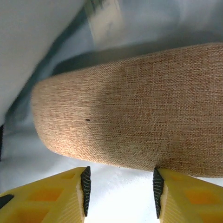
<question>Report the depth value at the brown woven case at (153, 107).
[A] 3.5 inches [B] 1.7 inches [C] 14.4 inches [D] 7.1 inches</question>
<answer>A</answer>
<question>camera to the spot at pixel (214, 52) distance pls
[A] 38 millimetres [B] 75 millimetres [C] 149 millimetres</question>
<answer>B</answer>
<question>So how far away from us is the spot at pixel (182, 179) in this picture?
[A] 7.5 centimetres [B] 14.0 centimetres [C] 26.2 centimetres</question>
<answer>A</answer>
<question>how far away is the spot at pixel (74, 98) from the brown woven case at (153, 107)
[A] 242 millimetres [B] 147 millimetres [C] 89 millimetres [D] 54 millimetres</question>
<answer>D</answer>
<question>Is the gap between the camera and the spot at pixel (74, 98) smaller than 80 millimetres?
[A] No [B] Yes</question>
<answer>A</answer>
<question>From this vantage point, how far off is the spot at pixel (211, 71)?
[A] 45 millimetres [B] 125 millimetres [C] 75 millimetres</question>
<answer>C</answer>
